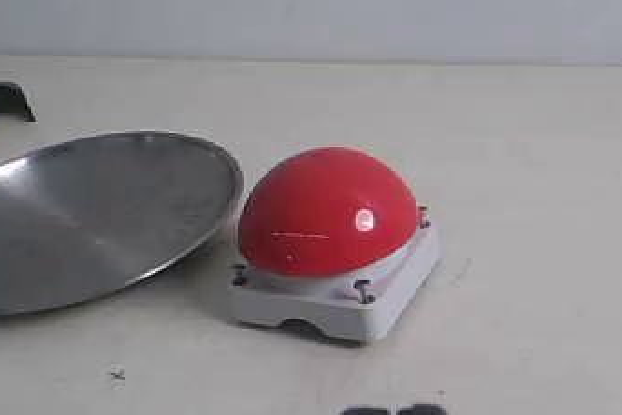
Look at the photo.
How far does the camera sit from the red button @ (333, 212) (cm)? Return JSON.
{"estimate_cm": 42.5}
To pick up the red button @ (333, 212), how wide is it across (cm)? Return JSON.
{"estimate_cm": 8.7}
